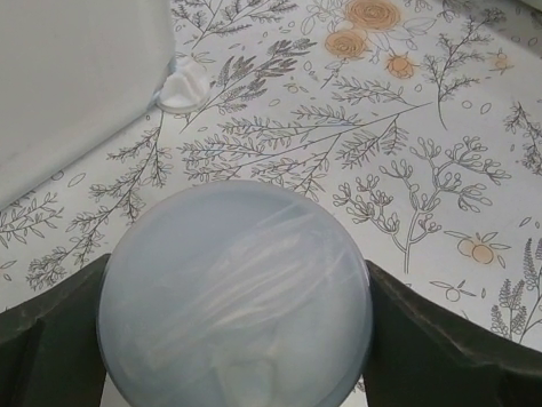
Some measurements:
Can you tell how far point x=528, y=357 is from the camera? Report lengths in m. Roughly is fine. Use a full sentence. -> Measured from the camera, point x=528, y=357 is 0.08 metres away.
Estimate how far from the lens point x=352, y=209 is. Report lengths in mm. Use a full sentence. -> The camera sees point x=352, y=209 at a depth of 236 millimetres.
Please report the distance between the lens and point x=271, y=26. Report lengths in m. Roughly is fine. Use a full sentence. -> The z-distance from the camera to point x=271, y=26 is 0.31 metres.
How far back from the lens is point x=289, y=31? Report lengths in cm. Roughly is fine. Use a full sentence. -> Point x=289, y=31 lies at roughly 31 centimetres from the camera.
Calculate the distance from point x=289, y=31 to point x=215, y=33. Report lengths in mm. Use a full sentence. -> The segment joining point x=289, y=31 and point x=215, y=33 has a length of 51 millimetres.
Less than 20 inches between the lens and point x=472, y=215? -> yes
